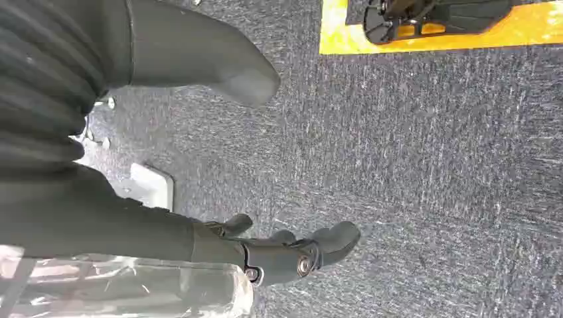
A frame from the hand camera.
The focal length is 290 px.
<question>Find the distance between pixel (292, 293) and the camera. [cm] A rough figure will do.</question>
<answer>Its depth is about 83 cm.</answer>
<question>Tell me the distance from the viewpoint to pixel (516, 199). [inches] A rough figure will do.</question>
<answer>20 in.</answer>
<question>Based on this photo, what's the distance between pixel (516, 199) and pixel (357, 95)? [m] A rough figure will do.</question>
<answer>approx 0.35 m</answer>
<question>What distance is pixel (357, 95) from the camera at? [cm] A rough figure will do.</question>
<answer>It's about 64 cm away.</answer>
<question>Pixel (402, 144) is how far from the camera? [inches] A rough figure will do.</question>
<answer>Close to 23 in.</answer>
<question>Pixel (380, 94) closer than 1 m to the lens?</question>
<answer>yes</answer>
